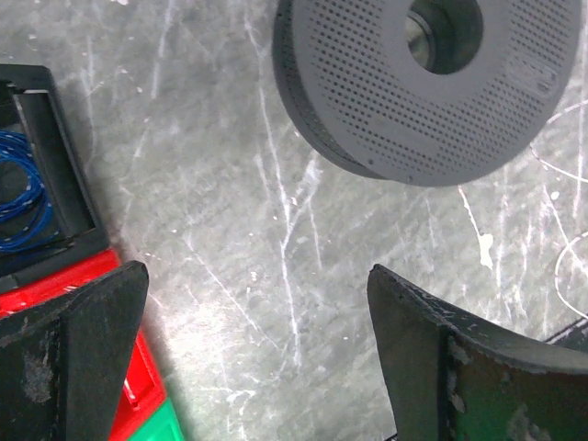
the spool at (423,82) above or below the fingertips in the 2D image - above
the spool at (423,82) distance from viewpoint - 10 inches
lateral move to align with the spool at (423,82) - 4 inches to the right
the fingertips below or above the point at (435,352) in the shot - above
